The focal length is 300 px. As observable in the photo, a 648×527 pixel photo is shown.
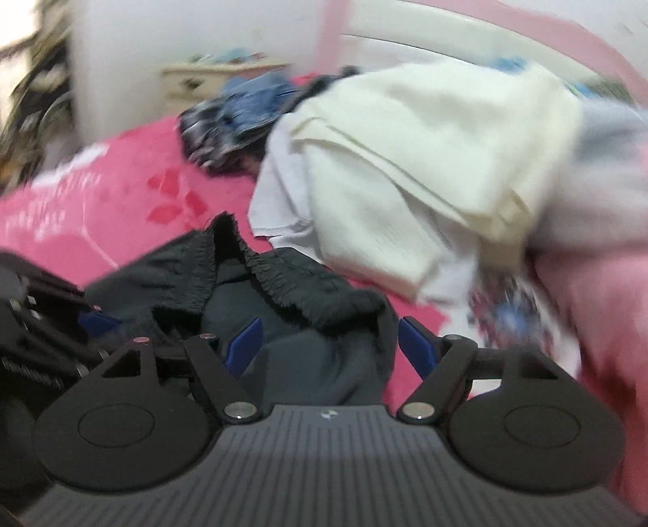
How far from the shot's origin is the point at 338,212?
257 mm

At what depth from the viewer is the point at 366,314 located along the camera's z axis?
211 millimetres

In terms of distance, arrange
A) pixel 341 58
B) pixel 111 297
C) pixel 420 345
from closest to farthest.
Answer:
pixel 420 345, pixel 111 297, pixel 341 58

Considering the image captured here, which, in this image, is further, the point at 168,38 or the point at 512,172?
the point at 168,38

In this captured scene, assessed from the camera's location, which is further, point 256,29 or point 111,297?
point 256,29

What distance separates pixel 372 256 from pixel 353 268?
0.023m

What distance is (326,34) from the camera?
1.049 meters

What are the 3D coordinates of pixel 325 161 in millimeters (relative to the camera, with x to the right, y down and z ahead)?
(-4, -92, 265)

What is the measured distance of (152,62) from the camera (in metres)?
1.133

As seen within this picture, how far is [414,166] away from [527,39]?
1.064m

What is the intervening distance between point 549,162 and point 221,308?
0.304 metres

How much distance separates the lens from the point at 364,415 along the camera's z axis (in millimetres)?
58

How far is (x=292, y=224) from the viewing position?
0.919 feet

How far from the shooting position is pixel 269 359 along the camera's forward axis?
0.634 feet

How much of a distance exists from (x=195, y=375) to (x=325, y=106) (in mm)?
307

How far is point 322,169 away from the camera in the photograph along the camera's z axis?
0.263 meters

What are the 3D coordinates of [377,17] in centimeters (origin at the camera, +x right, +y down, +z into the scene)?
(19.5, -99.3, 91.7)
